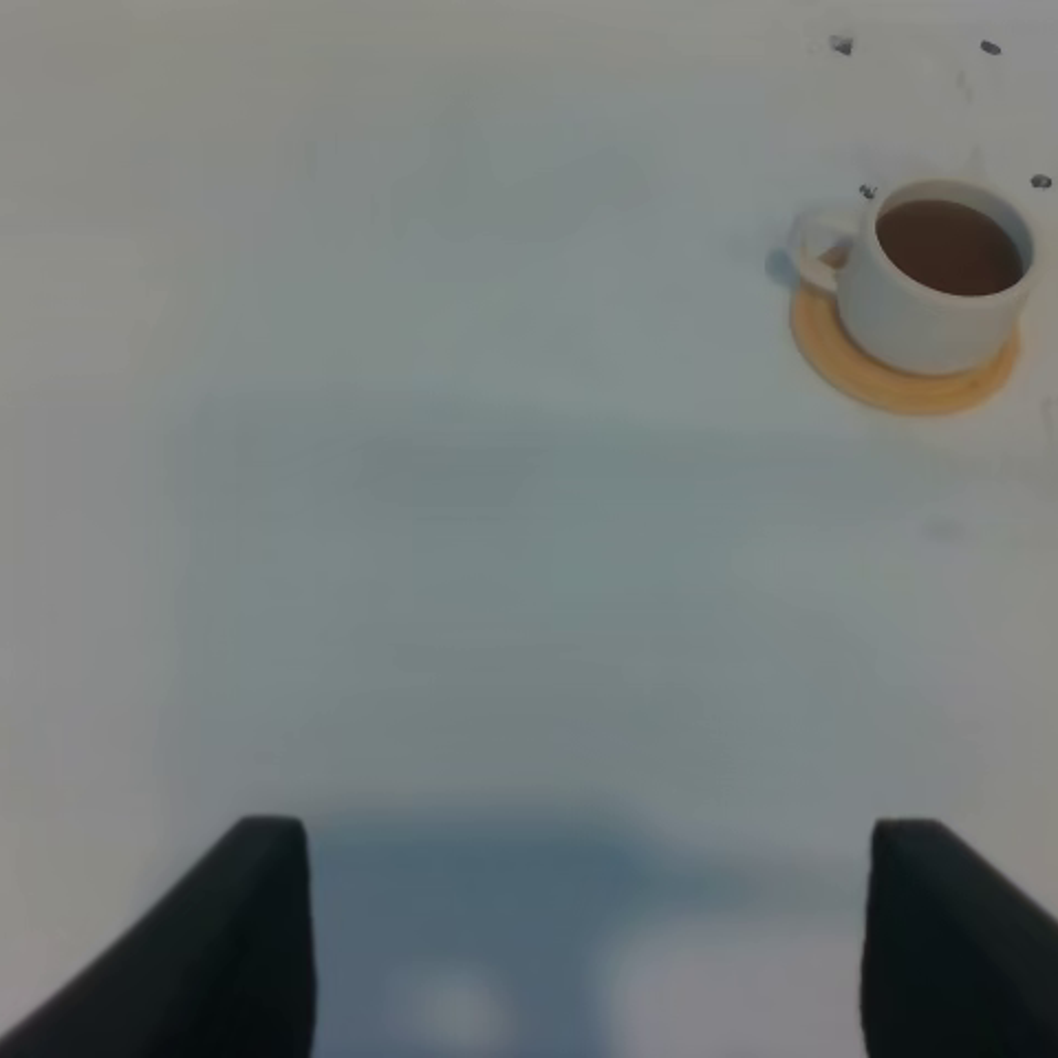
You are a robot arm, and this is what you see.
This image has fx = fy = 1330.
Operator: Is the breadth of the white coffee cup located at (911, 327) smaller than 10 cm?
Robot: yep
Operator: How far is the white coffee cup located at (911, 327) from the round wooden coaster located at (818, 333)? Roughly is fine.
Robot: 4 cm
